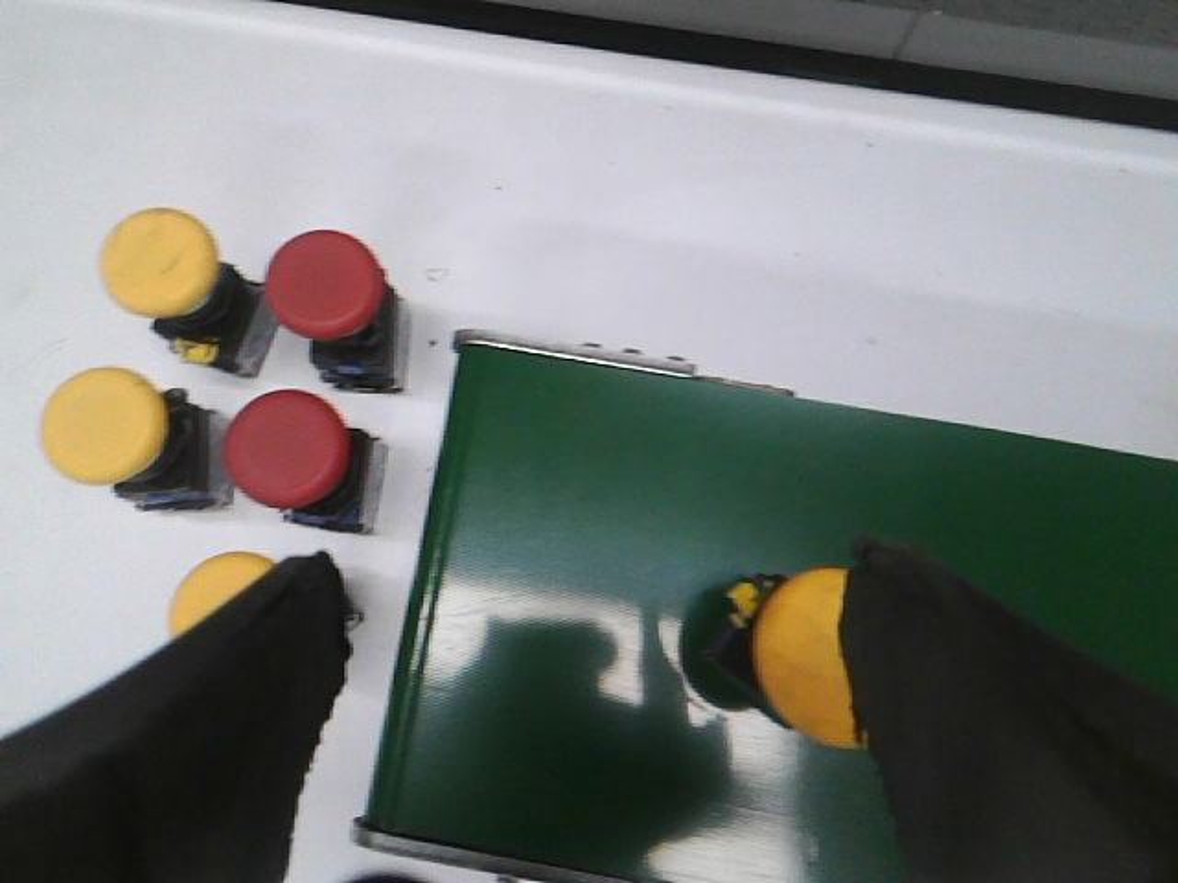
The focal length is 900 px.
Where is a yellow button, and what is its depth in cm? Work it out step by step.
Position in the image: (161, 265)
Edges: (102, 263), (218, 263)
Size in the image = 218 − 102 = 116 px
Physical size ≈ 3.6 cm
Distance from the camera = focal length × physical size / size in the image = 900 × 3.6 / 116 = 27.9 cm
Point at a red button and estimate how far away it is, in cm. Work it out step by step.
Position in the image: (288, 442)
Edges: (225, 448), (350, 448)
Size in the image = 350 − 225 = 125 px
Physical size ≈ 3.8 cm
Distance from the camera = focal length × physical size / size in the image = 900 × 3.8 / 125 = 27.4 cm
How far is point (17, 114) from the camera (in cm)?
39.4
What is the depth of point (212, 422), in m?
0.338
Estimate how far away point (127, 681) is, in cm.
8.0
